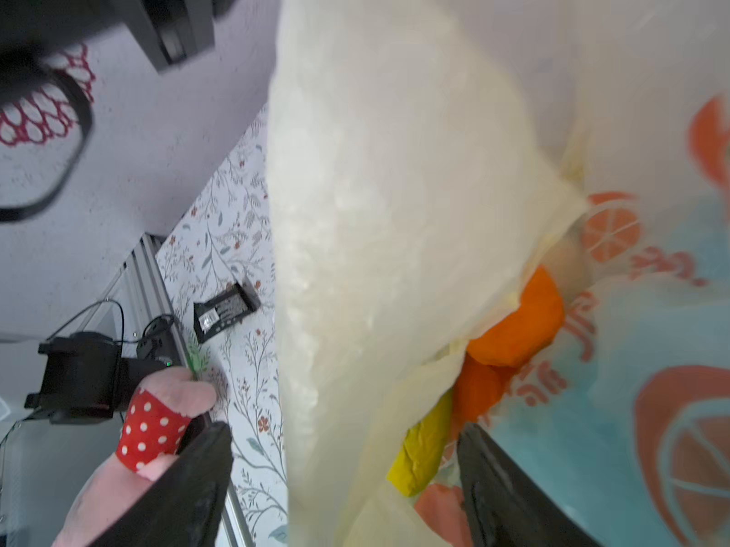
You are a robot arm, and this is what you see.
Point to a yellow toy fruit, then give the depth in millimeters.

(424, 449), 152 mm

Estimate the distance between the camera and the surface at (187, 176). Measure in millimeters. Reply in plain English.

From the viewpoint of this photo, the surface at (187, 176) is 558 mm away.

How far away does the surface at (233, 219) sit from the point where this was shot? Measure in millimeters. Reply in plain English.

Along the camera's viewing axis, the surface at (233, 219) is 463 mm out.

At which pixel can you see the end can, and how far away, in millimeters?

I don't see any end can in this image.

